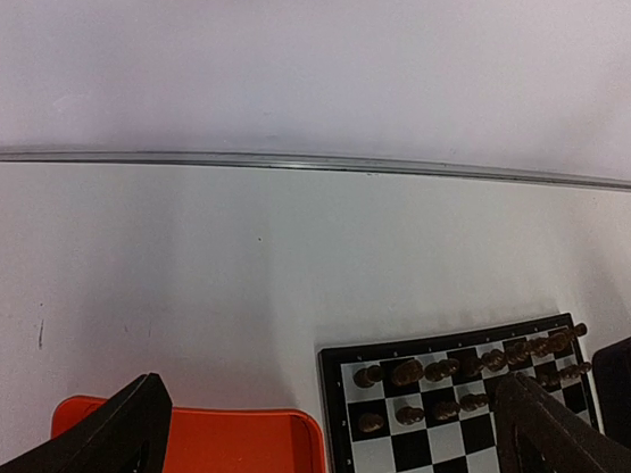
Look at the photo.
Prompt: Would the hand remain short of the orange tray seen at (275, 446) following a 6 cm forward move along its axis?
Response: yes

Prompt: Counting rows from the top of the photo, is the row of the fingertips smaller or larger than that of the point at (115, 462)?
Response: smaller

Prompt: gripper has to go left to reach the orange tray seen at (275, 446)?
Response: yes

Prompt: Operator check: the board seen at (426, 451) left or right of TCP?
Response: right

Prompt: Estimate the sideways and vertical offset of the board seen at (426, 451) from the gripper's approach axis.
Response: 7.7 cm to the right and 20.5 cm down

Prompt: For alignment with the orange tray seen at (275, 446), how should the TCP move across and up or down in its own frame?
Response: 4.3 cm to the left and 19.0 cm down

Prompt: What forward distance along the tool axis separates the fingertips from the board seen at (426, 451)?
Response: 9.0 cm

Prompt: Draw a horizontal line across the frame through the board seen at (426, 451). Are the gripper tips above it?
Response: yes

